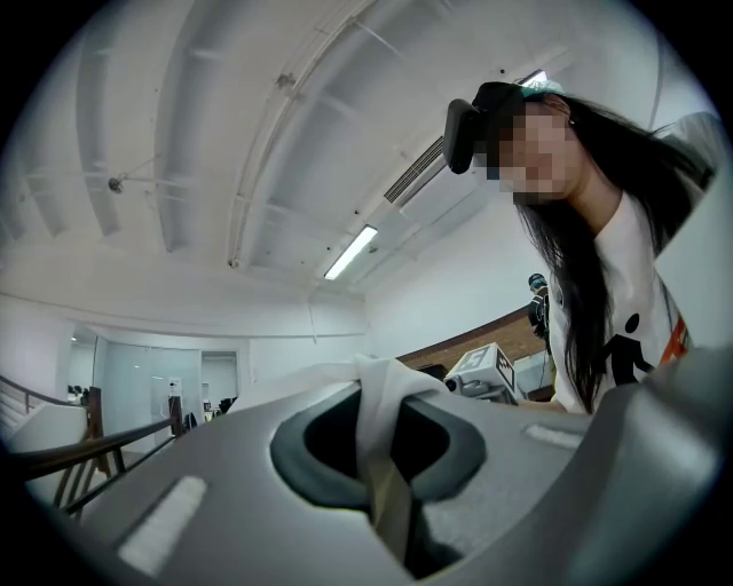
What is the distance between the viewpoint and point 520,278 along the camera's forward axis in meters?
1.890

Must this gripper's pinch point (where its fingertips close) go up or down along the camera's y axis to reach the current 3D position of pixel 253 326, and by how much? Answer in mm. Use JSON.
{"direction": "down", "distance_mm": 450}

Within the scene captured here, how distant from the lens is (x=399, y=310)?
339.6cm

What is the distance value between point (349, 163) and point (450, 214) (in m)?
1.692

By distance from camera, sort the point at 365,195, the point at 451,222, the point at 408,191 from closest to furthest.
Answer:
the point at 408,191 → the point at 365,195 → the point at 451,222

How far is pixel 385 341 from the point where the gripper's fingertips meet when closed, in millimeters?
3596

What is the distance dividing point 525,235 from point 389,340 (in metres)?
2.969

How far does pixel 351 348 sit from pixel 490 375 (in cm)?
347.9

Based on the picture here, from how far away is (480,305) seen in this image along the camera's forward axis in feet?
7.539

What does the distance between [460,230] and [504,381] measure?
9.832 feet

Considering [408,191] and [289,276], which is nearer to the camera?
[408,191]

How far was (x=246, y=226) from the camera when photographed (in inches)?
78.37

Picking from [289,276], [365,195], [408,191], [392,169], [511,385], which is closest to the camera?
[511,385]

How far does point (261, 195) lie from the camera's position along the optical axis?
66.07 inches

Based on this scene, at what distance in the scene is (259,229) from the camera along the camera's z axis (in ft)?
7.222

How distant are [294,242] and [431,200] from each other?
2.097 meters

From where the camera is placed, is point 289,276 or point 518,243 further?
point 289,276

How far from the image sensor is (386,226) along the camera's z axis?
2493mm

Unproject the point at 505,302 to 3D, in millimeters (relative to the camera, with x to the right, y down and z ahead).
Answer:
(1905, 106, 2031)

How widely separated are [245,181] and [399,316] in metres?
3.253

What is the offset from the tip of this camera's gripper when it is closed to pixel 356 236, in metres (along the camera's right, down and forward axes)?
(-0.149, -0.790, 1.986)

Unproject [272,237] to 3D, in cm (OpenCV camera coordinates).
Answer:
(-149.5, -90.0, 242.4)

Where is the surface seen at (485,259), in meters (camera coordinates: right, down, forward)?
(1.741, -0.536, 2.268)

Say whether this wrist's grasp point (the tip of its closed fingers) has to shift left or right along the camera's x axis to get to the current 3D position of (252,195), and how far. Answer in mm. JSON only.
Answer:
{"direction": "left", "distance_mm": 1360}

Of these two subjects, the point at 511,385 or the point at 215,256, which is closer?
the point at 511,385

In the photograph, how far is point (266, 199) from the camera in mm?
1812

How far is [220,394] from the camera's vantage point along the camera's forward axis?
374.7 cm
